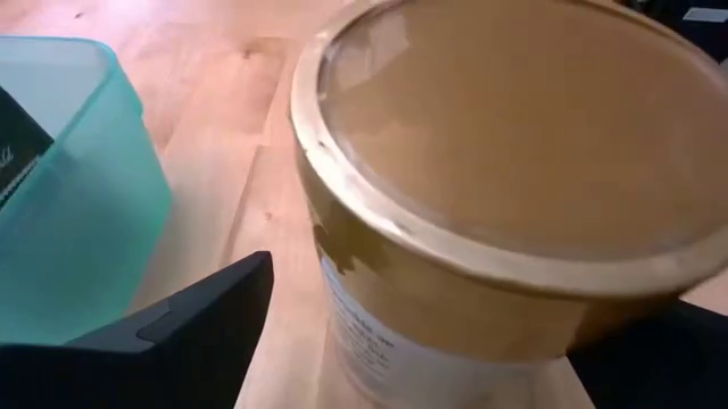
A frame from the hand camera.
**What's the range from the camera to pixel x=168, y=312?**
About 0.069 m

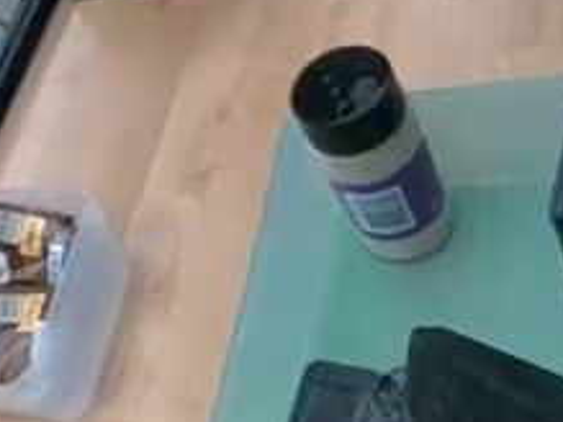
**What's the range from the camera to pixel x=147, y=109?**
About 0.579 m

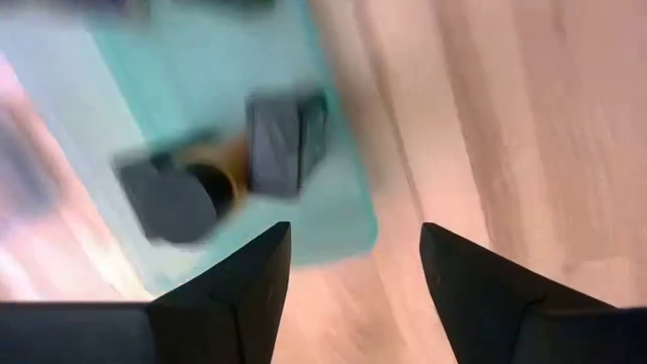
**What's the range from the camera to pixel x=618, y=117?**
About 0.214 m

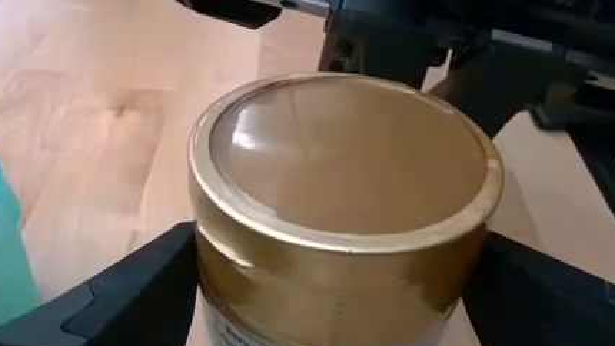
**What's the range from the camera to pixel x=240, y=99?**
About 0.095 m

